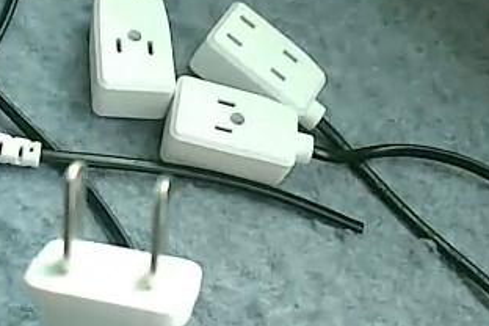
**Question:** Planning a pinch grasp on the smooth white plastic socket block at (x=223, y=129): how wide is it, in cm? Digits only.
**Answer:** 3.2

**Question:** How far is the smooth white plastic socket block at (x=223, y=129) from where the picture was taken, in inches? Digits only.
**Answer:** 10.2

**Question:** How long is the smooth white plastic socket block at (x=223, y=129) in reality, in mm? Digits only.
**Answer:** 56

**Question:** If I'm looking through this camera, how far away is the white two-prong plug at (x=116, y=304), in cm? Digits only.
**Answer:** 9.6

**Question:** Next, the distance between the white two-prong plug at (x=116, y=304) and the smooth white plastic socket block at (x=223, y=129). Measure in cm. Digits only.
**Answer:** 17.4

